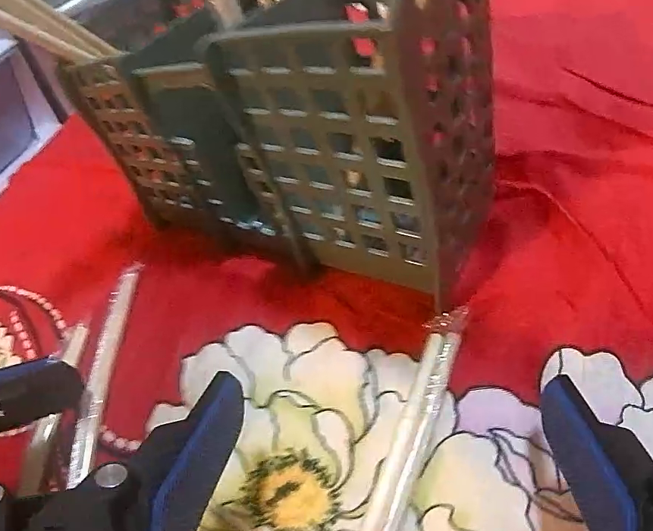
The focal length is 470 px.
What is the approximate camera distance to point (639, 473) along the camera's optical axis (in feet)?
0.22

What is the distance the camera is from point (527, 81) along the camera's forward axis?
0.753 ft

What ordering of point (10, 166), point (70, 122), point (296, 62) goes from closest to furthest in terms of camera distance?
point (296, 62), point (70, 122), point (10, 166)

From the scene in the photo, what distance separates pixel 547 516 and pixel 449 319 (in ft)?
0.25

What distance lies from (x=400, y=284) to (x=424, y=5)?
4.03 inches

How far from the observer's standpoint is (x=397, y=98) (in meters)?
0.10

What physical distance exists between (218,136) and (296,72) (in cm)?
6.6

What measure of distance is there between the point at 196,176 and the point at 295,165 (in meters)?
0.06

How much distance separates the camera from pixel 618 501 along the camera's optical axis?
2.51 inches

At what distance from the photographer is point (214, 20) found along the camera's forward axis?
0.17 m

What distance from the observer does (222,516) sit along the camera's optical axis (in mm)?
133

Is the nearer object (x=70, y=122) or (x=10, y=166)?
(x=70, y=122)

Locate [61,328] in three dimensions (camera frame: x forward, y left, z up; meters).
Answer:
(0.219, 0.143, -0.033)

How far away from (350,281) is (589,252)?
9.3cm

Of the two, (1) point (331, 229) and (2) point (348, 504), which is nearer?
(2) point (348, 504)

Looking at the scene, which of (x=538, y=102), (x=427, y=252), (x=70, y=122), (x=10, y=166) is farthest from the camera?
(x=10, y=166)

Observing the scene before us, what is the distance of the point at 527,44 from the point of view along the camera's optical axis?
0.26 metres

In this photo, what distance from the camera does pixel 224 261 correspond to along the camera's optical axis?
211 millimetres

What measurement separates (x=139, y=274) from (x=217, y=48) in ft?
0.45

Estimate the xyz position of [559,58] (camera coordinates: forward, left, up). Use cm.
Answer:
(24.1, -14.0, 13.0)

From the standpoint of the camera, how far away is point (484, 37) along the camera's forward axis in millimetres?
134

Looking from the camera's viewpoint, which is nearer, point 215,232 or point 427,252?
point 427,252

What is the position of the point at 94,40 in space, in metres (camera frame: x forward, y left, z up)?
(0.173, 0.108, 0.098)
